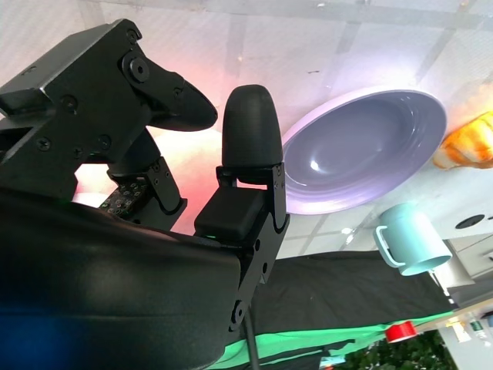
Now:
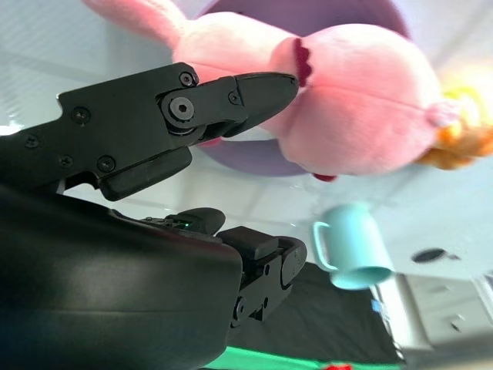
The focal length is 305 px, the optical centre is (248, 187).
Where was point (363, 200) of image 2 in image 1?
[412, 199]
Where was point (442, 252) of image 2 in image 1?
[482, 217]
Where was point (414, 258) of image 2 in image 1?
[457, 226]
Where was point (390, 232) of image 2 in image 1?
[435, 214]
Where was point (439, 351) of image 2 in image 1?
[482, 284]
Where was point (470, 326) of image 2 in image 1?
out of view
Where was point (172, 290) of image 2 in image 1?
on the gripper
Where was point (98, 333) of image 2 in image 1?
on the gripper
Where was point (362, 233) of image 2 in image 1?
[418, 229]
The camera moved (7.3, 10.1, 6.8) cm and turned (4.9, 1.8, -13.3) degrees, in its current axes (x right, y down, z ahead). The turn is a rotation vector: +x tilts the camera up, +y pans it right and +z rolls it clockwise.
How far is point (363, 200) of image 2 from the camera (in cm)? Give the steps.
Same point in image 1: (412, 199)
Lens distortion: small
With the camera's turn undone = (412, 199) rotated by (-4.9, -1.8, 13.3) degrees = (392, 261)
Parallax in y = 261 - 200 = 61 px
Pixels from centre = 261 - 187 = 74 px
Depth = (focal length * move down - pixels from centre * move ahead) / parallax = (305 * 10.1 - 74 * 6.8) / 61 = (3080.5 - 503.2) / 61 = 2577.3 / 61 = 42.3 cm
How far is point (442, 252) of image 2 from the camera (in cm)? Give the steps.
Same point in image 1: (482, 217)
Lens distortion: small
With the camera's turn undone = (482, 217) rotated by (-4.9, -1.8, 13.3) degrees = (456, 294)
Parallax in y = 294 - 252 = 42 px
Pixels from centre = 294 - 187 = 107 px
Depth = (focal length * move down - pixels from centre * move ahead) / parallax = (305 * 10.1 - 107 * 6.8) / 42 = (3080.5 - 727.6) / 42 = 2352.9 / 42 = 56.0 cm
